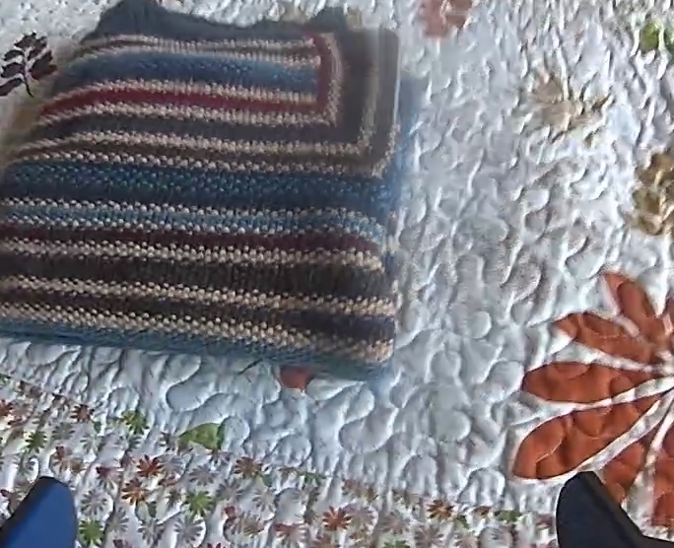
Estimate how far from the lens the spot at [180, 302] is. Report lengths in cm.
~30.1 cm
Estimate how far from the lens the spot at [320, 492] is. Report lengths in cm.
~28.9 cm
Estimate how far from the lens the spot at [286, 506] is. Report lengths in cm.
~28.4 cm
